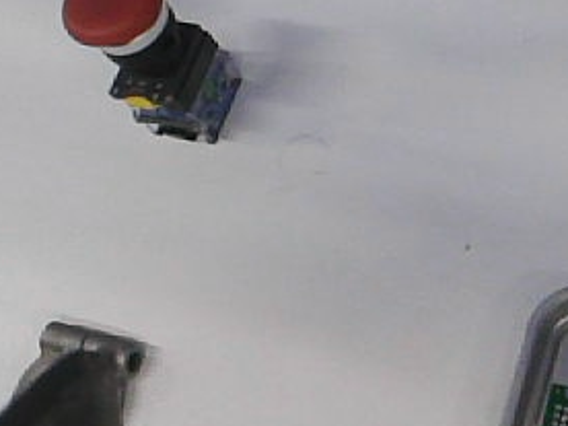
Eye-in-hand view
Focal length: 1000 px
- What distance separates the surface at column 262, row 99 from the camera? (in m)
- The camera is 0.390 metres from the surface at column 262, row 99.
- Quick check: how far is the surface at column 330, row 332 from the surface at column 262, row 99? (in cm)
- It comes to 10.1 centimetres.
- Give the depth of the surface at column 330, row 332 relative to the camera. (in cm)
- Roughly 33.9 centimetres.
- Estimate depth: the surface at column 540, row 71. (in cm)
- Its depth is about 35.1 centimetres.
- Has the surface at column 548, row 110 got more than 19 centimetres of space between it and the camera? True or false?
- True.
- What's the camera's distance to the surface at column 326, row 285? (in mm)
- It's 347 millimetres away.
